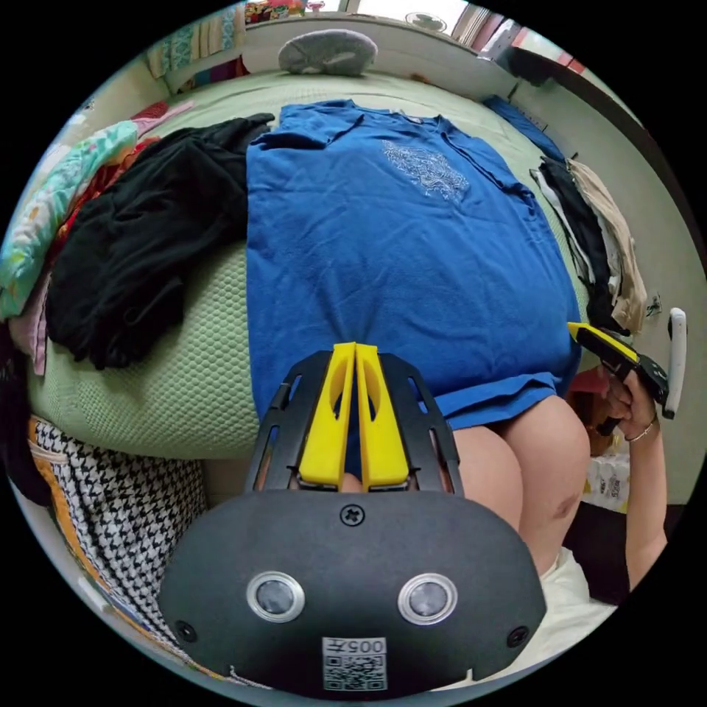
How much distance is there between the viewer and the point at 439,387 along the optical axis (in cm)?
21.4

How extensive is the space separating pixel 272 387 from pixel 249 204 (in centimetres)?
20.0

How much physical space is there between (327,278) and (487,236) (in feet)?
0.811

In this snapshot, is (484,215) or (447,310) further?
(484,215)

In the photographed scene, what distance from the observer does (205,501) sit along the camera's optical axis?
22.04 inches

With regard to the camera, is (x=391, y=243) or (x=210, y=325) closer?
(x=210, y=325)

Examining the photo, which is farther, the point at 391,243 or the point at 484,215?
the point at 484,215

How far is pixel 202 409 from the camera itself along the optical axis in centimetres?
17.8

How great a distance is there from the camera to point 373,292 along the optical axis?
202mm

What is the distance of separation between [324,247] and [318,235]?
0.054 ft

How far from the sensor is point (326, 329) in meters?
0.198

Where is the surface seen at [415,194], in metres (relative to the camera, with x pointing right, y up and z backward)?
(0.082, 0.224, -0.223)

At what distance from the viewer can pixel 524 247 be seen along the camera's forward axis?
248 mm

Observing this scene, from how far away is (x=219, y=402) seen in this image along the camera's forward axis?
182 millimetres

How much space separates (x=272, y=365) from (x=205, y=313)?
3.73 inches

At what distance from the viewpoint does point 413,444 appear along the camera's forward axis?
7.2 cm

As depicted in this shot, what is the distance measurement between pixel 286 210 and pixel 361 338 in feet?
0.543

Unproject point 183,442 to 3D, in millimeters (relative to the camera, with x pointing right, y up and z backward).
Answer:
(-206, -100, -183)

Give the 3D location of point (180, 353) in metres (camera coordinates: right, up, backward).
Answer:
(-0.185, 0.005, -0.170)

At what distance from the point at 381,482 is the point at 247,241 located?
0.773 feet

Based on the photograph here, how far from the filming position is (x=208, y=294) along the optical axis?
0.593ft
